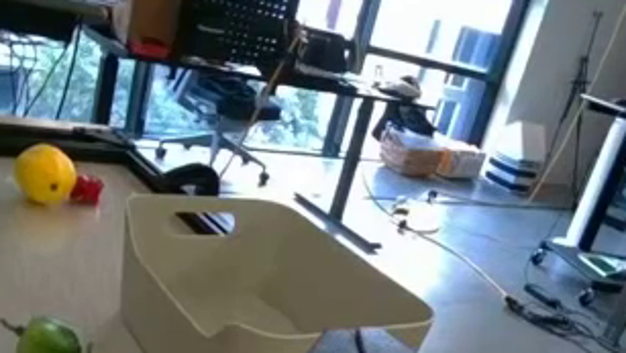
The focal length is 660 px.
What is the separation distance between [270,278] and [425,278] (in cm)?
270.3

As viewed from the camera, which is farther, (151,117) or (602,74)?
(602,74)

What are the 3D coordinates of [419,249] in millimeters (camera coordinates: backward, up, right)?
(-3531, -398, 567)

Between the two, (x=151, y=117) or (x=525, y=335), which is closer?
(x=525, y=335)

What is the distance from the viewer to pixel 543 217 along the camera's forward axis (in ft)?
16.418

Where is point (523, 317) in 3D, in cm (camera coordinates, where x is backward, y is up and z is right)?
(-298.9, -64.6, 96.0)

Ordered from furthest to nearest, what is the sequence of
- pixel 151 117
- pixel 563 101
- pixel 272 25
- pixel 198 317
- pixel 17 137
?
pixel 563 101, pixel 151 117, pixel 272 25, pixel 17 137, pixel 198 317

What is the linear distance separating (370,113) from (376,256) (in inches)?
29.16

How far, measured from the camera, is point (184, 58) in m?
2.430

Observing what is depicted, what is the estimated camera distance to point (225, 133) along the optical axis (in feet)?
12.969

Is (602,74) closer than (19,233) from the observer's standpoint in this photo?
No

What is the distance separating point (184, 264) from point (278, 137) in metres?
4.014

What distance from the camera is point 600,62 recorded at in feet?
18.230

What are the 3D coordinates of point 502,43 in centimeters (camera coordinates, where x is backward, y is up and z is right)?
(-537.1, 103.2, 149.7)

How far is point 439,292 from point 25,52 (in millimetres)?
2304

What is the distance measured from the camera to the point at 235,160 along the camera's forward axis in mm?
4142

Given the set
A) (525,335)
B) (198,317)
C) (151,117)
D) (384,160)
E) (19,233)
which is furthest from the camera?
(384,160)

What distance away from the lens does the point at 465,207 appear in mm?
4691

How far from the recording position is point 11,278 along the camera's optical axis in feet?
1.524

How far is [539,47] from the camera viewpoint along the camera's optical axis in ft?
17.348

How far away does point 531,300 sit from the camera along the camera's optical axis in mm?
3195

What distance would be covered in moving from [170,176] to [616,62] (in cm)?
567.9

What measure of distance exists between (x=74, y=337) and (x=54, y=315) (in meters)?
0.063
